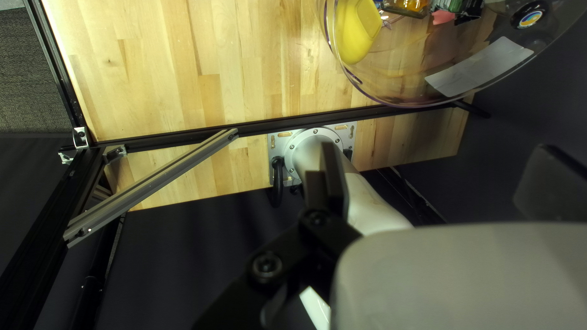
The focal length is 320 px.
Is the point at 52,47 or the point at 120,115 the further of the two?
the point at 120,115

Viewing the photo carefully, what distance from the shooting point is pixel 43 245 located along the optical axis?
0.341m

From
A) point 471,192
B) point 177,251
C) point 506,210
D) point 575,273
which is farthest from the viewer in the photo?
point 177,251

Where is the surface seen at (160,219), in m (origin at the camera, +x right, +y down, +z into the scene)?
(-0.372, 0.162, 0.926)

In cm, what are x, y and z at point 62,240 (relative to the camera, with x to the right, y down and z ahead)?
(-25.0, 8.5, 35.6)

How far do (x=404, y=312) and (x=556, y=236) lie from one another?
0.044 m

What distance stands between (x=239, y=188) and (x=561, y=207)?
1.947ft

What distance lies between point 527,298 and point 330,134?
23.57 inches

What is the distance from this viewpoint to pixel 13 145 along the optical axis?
123.2 cm

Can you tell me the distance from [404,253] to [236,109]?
0.540 m

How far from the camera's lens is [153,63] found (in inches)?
20.00

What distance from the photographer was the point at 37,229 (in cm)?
36.2

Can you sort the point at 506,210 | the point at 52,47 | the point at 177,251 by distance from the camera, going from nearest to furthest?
the point at 52,47
the point at 506,210
the point at 177,251

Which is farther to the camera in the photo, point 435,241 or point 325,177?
point 325,177

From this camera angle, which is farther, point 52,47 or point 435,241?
point 52,47

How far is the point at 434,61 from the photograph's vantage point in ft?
2.083

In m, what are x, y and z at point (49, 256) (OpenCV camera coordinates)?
(-0.246, 0.095, 0.331)

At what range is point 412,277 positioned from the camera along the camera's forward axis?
0.067 metres

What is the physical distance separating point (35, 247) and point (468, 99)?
79.2 cm

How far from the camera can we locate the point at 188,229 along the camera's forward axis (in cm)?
89.5

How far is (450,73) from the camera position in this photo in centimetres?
45.8

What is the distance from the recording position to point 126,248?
2.741 feet

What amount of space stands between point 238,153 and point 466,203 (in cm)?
55.2
